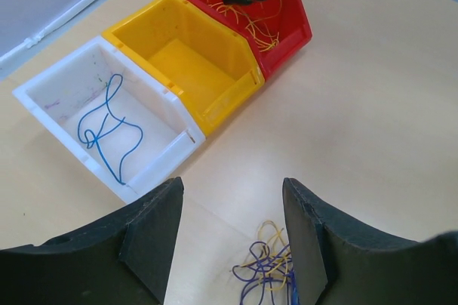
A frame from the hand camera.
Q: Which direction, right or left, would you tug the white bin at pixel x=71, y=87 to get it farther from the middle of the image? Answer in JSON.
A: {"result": "left"}
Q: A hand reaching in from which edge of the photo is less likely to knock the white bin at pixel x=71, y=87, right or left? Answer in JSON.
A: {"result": "right"}
